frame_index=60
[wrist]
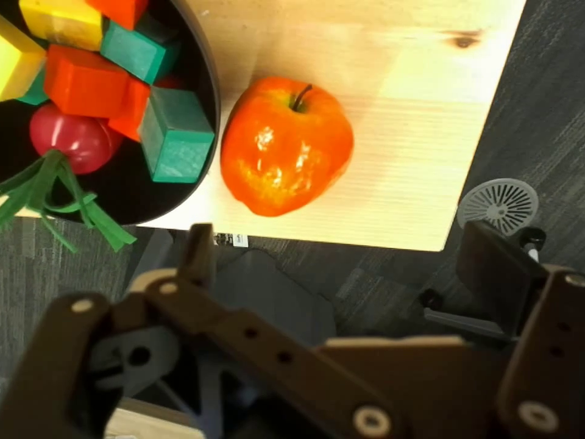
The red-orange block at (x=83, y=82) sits 26.3 cm from the camera.
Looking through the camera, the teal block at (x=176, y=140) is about 25.9 cm away.
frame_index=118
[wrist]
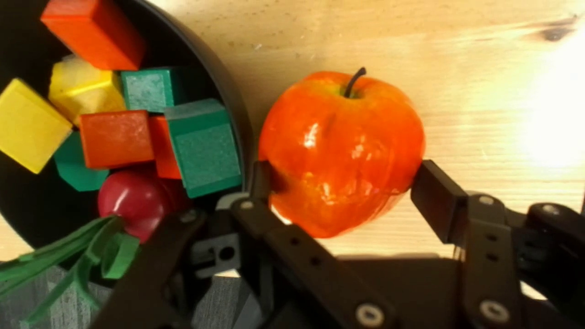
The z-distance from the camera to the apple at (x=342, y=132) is 14.4 cm.
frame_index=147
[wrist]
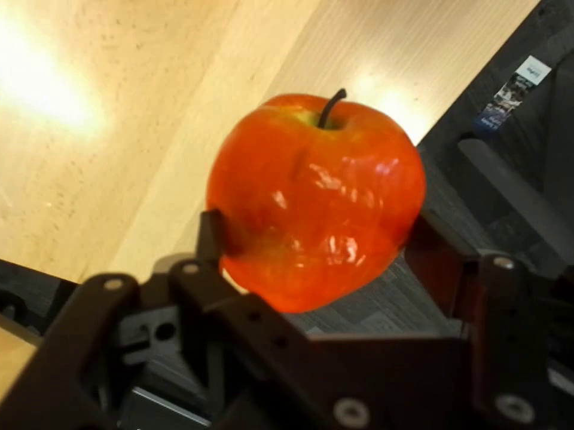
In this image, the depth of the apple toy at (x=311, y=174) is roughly 14.0 cm.
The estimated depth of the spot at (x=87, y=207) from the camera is 34.4 cm.
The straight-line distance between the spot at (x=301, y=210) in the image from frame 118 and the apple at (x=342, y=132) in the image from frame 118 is 4.2 cm.
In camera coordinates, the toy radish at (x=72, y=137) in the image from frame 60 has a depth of 28.5 cm.
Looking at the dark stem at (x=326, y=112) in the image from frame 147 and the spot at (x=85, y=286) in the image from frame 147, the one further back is the dark stem at (x=326, y=112) in the image from frame 147.
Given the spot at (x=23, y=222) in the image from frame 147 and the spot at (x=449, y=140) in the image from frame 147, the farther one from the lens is the spot at (x=449, y=140) in the image from frame 147.
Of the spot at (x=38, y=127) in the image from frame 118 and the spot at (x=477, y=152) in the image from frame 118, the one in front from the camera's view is the spot at (x=38, y=127) in the image from frame 118.
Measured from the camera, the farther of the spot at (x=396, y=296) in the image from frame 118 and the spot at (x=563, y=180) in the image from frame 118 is the spot at (x=563, y=180) in the image from frame 118.
